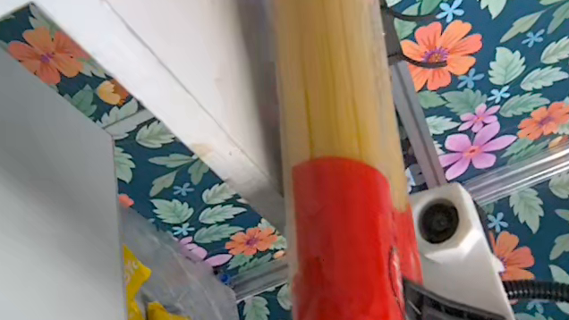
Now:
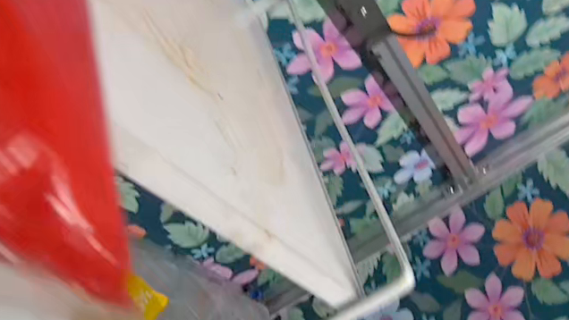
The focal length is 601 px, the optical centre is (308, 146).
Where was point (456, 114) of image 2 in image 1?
[444, 140]
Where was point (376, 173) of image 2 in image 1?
hidden
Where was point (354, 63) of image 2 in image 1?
hidden
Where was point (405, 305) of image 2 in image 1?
hidden
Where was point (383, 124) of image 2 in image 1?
hidden
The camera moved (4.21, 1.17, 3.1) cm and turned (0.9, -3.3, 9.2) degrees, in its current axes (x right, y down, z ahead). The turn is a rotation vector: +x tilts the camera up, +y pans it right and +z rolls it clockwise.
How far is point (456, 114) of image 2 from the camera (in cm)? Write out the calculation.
In image 1: (444, 140)
Lens distortion: small
With the camera's turn undone = (444, 140) rotated by (-0.9, 3.3, -9.2) degrees = (479, 125)
Shift in x = 479 - 456 = 23 px
Pixels from centre = 479 - 308 = 171 px
Depth = (focal length · move right - pixels from centre · move ahead) / shift = (601 · 4.21 - 171 · 3.1) / 23 = (2530.21 - 530.1) / 23 = 2000.11 / 23 = 87.0 cm
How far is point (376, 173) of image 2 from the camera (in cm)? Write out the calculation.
In image 1: hidden, so can't triangulate
Estimated depth ≈ 90.9 cm
